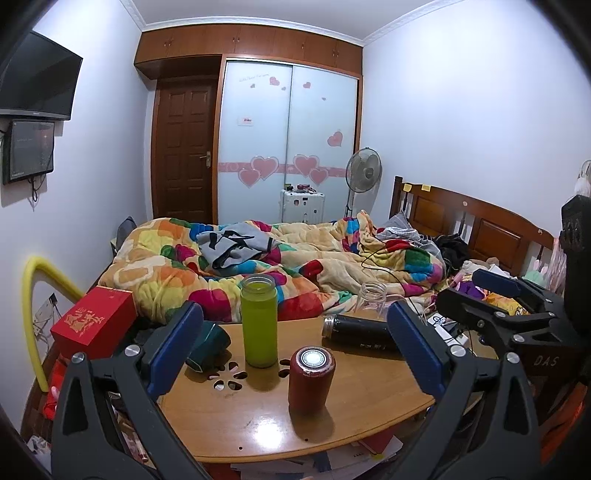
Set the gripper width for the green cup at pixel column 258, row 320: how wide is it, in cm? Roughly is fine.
6 centimeters
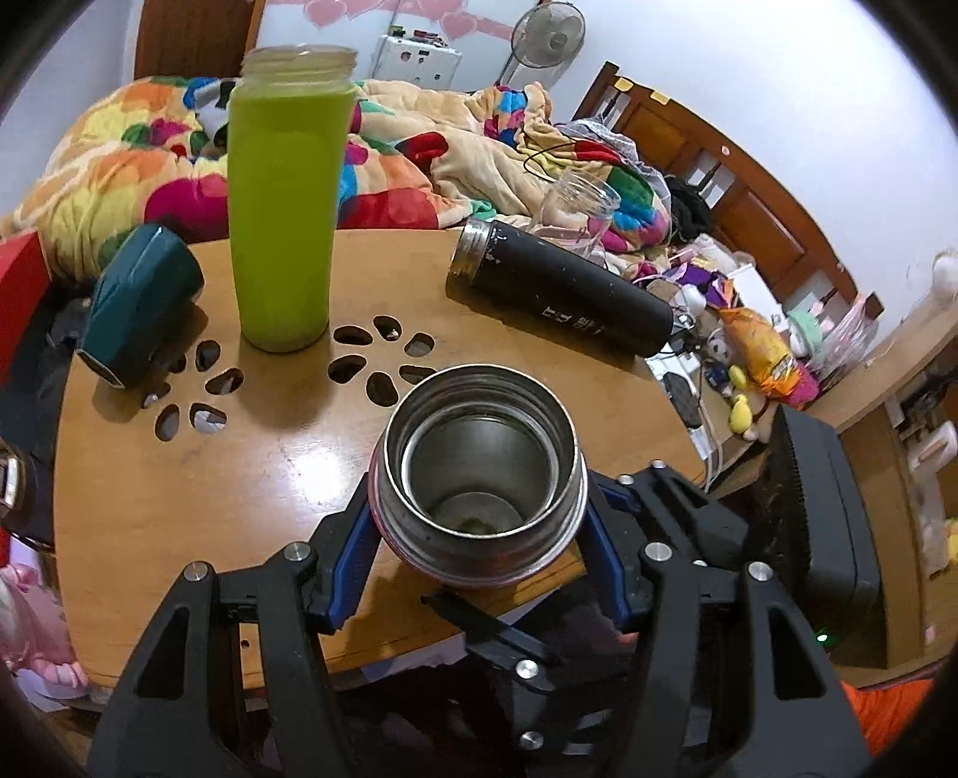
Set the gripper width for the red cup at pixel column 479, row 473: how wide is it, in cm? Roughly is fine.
6 centimeters
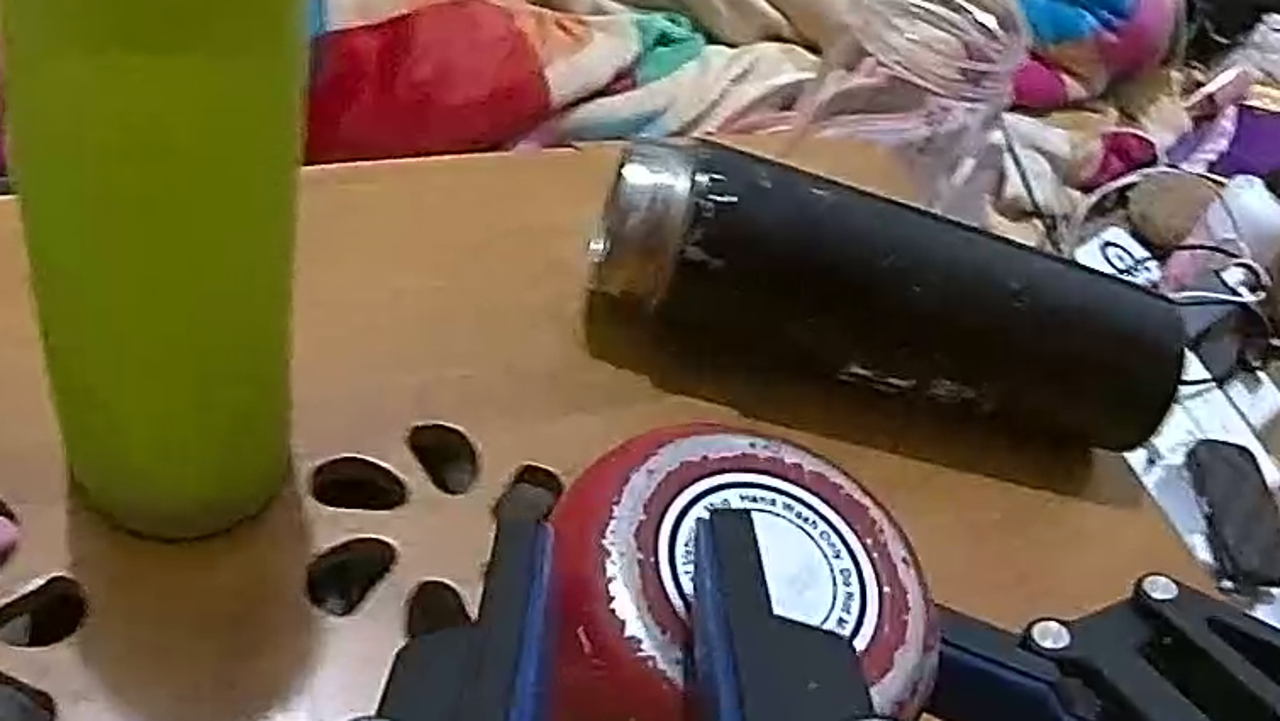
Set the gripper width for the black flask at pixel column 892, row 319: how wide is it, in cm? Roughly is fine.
6 centimeters
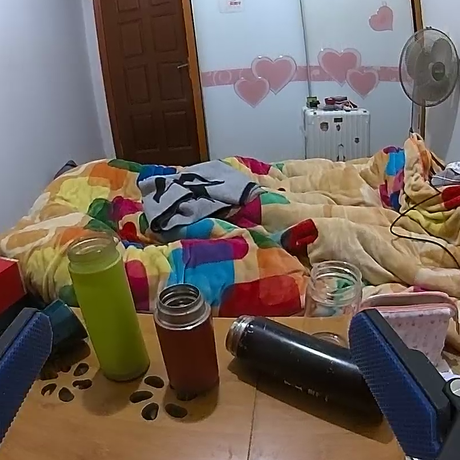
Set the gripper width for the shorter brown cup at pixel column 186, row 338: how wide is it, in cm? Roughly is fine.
6 centimeters
